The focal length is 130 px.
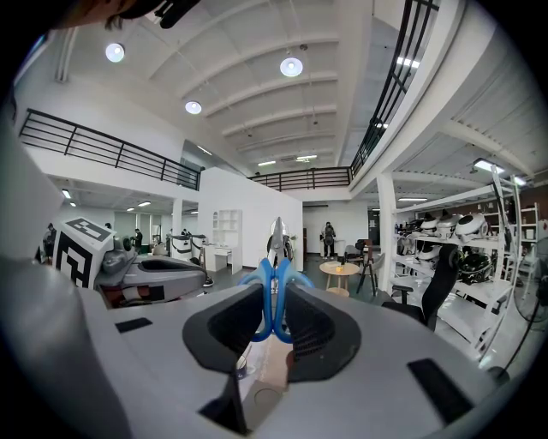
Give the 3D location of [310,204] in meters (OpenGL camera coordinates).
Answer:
(1.624, 0.748, -5.681)

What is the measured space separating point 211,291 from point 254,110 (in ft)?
21.96

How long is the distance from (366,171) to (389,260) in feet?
6.85

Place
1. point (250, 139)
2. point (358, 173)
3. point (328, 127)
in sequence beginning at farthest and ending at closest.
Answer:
point (250, 139) → point (328, 127) → point (358, 173)

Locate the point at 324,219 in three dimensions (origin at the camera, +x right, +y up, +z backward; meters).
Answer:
(2.257, 0.093, -5.653)

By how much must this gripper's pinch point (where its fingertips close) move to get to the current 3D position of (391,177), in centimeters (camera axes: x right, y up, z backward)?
(234.3, 91.3, -187.7)

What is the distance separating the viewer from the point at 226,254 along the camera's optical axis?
11.211 feet

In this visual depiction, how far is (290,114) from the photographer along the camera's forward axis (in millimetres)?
4602

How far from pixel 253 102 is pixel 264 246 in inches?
222.64

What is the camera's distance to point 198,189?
492.9cm

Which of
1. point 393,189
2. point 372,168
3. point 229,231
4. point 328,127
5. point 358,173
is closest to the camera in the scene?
point 393,189

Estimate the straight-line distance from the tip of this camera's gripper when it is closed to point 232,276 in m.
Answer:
3.76

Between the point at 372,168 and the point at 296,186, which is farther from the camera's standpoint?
the point at 296,186

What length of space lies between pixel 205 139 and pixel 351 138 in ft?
23.61

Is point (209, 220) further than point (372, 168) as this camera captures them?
Yes

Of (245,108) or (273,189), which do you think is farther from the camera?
(245,108)

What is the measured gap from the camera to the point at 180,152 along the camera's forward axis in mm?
4109

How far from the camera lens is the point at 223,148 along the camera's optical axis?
6.25m

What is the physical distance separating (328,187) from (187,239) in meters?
5.26

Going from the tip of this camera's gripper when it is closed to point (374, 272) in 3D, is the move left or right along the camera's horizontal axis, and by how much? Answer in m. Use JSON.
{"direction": "right", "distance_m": 1.928}

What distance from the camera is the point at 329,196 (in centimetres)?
465.0

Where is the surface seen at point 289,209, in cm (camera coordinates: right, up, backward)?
(43.8, 32.3, -361.6)

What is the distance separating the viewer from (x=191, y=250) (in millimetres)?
3762

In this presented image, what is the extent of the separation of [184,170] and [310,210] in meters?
5.70

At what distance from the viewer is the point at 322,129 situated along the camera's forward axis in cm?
531.6

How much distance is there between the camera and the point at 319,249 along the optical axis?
571.4 cm

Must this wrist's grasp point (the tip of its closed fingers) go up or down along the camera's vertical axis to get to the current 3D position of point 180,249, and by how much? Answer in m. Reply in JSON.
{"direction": "down", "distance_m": 0.769}
